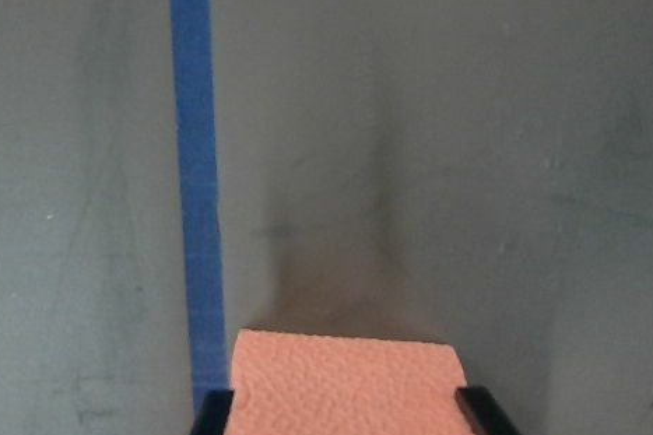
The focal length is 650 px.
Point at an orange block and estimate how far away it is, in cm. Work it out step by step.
Location: (347, 431)
Endpoints: (228, 426), (467, 426)
Span in the image = 467 - 228 = 239 px
Physical span: about 5.2 cm
Distance = focal length * physical span / span in the image = 650 * 5.2 / 239 = 14.1 cm
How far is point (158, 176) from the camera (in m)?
0.173
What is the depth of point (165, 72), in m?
0.168
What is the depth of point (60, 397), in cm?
18.3
